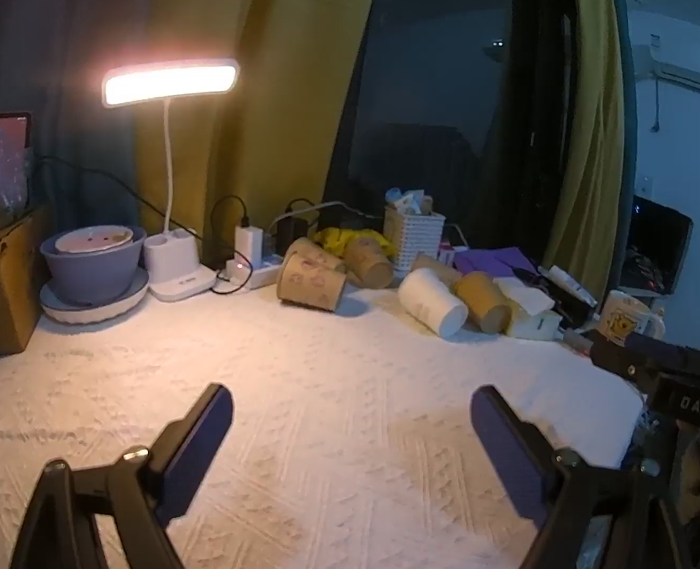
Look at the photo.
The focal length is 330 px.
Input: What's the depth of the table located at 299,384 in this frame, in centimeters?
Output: I'd estimate 30.1 centimeters.
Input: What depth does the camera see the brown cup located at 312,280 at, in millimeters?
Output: Roughly 427 millimeters.
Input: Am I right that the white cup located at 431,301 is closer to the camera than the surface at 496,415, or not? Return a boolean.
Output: false
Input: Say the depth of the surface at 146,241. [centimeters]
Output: I'd say 41.5 centimeters.
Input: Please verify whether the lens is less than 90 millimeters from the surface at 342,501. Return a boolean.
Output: false
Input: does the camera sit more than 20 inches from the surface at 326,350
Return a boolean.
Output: false
